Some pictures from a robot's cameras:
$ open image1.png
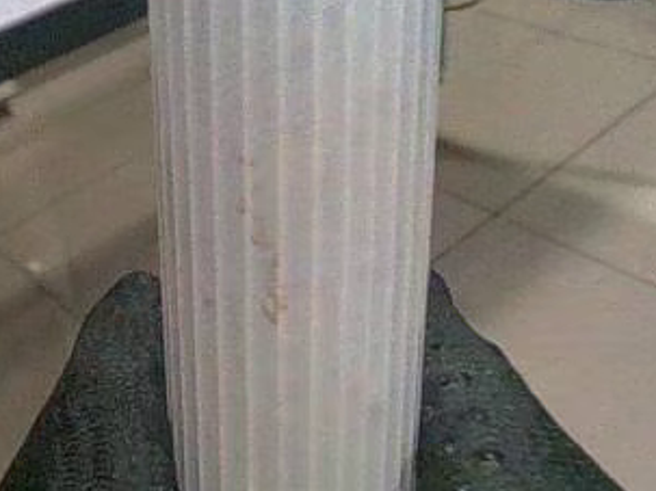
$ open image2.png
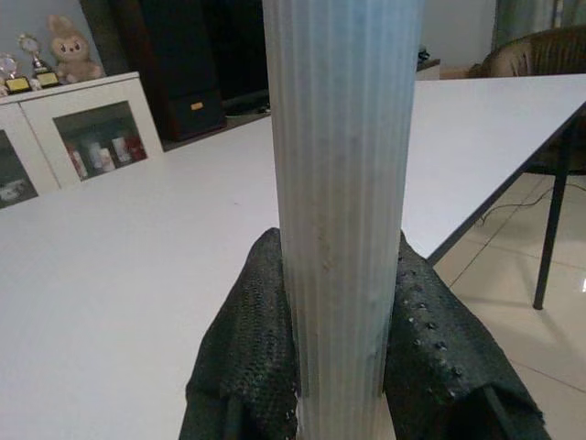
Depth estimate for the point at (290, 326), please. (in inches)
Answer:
2.6
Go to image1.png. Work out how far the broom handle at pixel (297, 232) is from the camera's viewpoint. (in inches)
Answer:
2.4
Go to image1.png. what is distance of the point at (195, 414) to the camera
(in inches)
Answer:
2.6
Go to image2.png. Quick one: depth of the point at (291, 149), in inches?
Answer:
2.4
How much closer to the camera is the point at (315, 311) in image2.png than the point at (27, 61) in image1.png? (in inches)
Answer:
9.3
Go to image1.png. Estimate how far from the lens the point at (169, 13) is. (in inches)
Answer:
2.4
